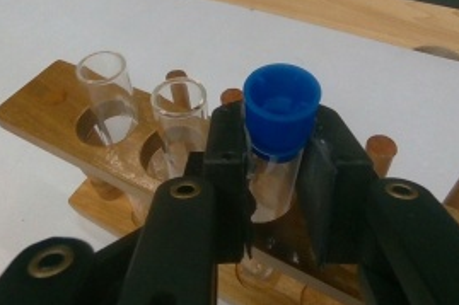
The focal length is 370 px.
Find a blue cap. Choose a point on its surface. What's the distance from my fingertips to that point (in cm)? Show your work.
Where the fingertips would meet: at (264, 135), depth: about 11.2 cm
Blue cap: at (282, 89), depth: about 7.7 cm
Ahead = object depth - fingertip depth = 7.7 - 11.2 = -3.5 cm
Right of the fingertips: about 0.1 cm
Down from the fingertips: about -1.2 cm
Straight-line distance = sqrt(ahead^2 + right^2 + down^2) = sqrt((-3.5)^2 + 0.1^2 + (-1.2)^2) = 3.7 cm
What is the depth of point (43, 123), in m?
0.133
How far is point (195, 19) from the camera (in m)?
0.317
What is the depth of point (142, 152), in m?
0.121
